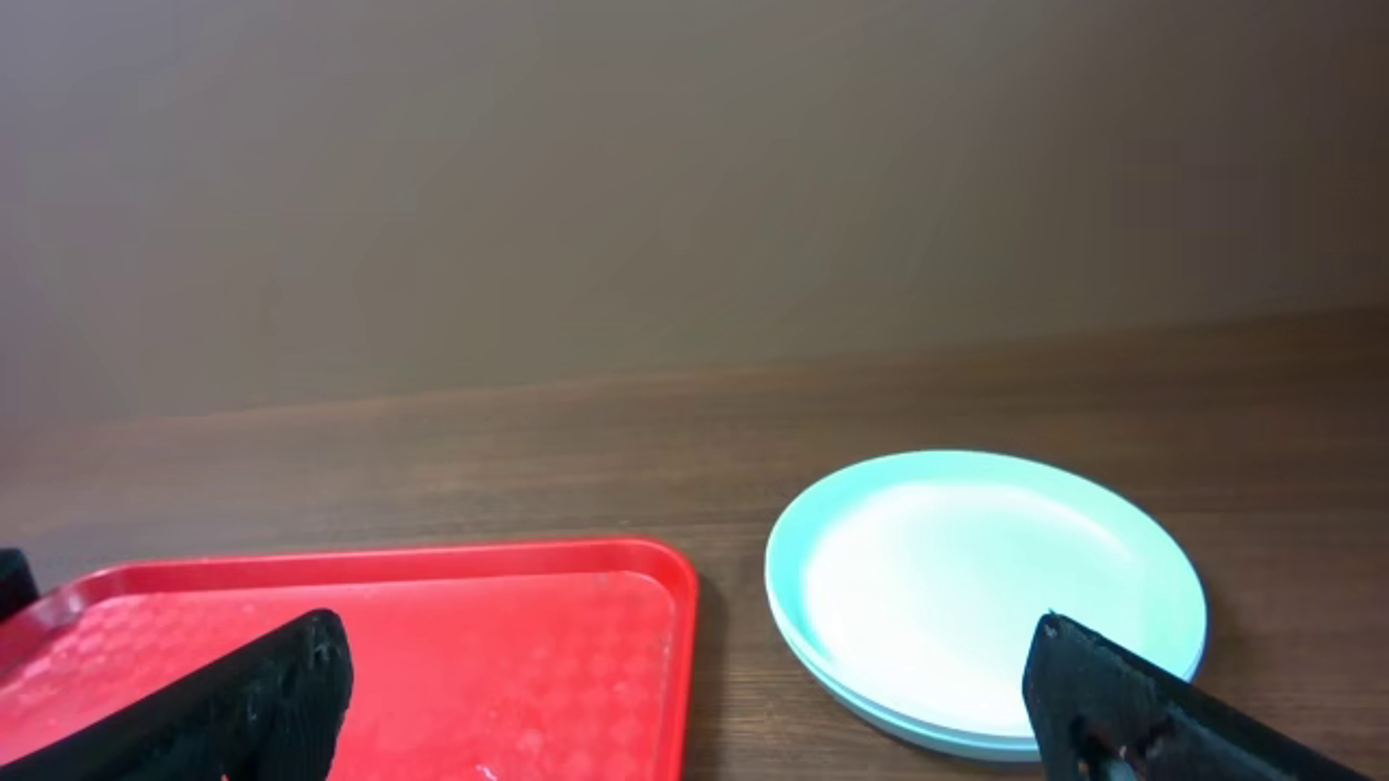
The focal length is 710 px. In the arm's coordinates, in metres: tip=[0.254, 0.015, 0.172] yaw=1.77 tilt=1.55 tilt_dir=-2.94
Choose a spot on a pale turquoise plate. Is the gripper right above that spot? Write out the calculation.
Pale turquoise plate: pixel (943, 543)
Where the gripper would land: below the image
Error right in the image ≈ 0.108 m
Error up in the image ≈ 0.222 m
Image right, in the arm's axes = (cos(yaw), sin(yaw)) = (cos(1.77), sin(1.77)) = (-0.198, 0.980)
Image up, in the arm's axes = (-sin(yaw), cos(yaw)) = (-0.980, -0.198)
Move = error right * image right + error up * image up = 0.108 * (-0.198, 0.980) + 0.222 * (-0.980, -0.198) = (-0.239, 0.062) m
Target = tip + move = (0.254, 0.015) + (-0.239, 0.062) = (0.015, 0.077) m
Length of the move = sqrt((-0.239)^2 + 0.062^2) = 0.247 m
Lined up (within 0.02 m)? 0.247 >= 0.02, so no
